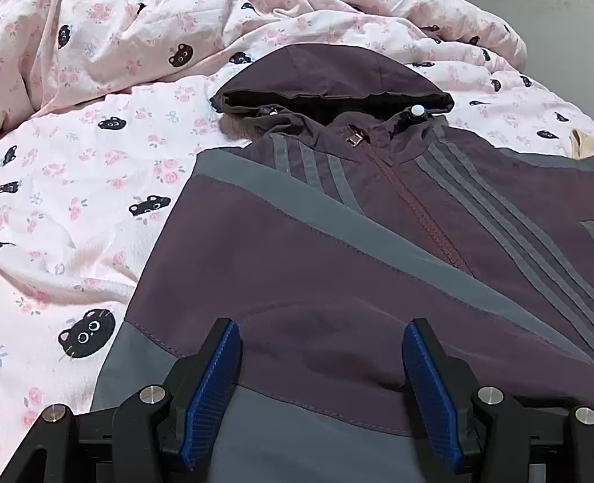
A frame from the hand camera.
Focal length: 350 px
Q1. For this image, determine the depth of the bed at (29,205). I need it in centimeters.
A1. 23.2cm.

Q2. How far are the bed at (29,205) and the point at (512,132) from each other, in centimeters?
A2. 51.7cm.

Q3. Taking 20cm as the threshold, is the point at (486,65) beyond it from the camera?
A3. Yes.

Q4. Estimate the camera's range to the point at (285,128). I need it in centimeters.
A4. 26.0cm.

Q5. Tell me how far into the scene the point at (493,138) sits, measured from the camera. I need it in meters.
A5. 0.340m.

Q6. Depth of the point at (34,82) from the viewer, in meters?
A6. 0.333m.

